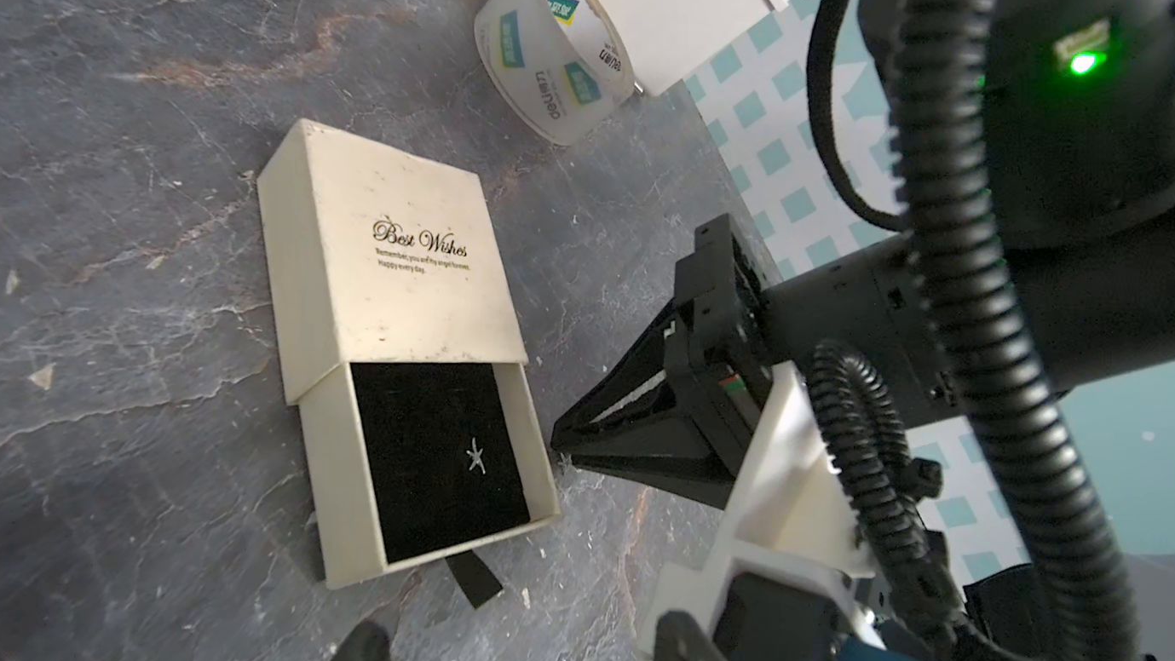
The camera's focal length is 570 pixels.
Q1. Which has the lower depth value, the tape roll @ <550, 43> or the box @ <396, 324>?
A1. the box

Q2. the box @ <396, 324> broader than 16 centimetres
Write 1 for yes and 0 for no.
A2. 0

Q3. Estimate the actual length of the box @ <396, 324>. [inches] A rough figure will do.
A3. 5 inches

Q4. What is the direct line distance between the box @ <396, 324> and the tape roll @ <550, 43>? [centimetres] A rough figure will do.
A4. 23 centimetres

